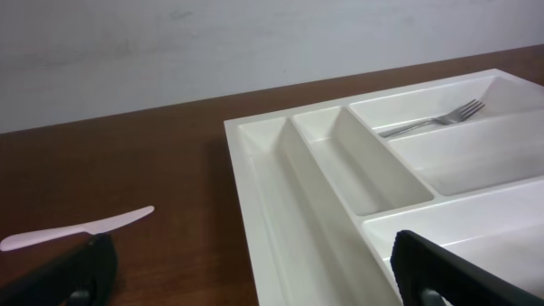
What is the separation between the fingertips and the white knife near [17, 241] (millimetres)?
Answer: 376 mm.
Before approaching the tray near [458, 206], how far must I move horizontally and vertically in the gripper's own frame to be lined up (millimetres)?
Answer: Right 179 mm and down 89 mm.
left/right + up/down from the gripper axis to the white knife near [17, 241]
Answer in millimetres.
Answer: Left 278 mm and down 178 mm.
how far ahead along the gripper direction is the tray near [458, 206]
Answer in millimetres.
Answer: 135 mm.
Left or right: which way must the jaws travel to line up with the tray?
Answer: Right.
